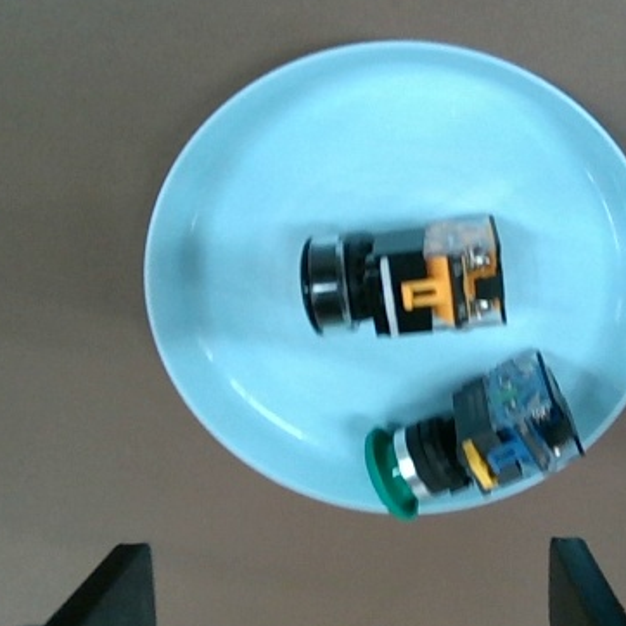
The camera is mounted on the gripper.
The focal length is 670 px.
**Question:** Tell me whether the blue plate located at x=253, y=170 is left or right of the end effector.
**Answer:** left

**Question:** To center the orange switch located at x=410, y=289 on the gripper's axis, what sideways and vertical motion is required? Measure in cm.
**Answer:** 1.4 cm right and 6.1 cm up

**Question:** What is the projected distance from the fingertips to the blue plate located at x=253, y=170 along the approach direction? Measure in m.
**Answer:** 0.086 m

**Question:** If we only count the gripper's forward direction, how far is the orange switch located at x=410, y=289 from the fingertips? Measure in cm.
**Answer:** 6.1 cm

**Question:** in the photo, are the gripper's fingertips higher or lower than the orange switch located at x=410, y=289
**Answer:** lower

